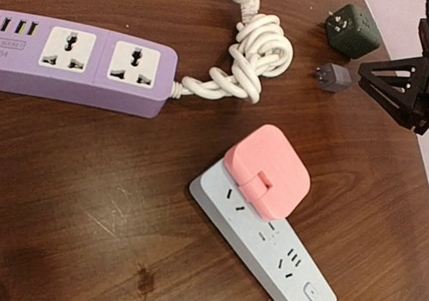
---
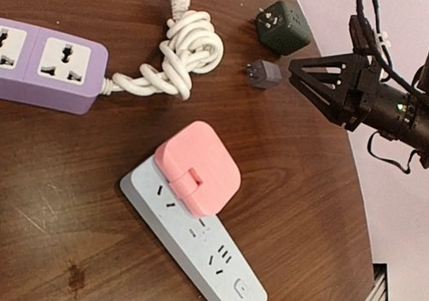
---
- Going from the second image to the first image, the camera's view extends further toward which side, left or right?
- left
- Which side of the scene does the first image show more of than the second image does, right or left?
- left
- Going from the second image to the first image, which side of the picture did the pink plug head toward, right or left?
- right
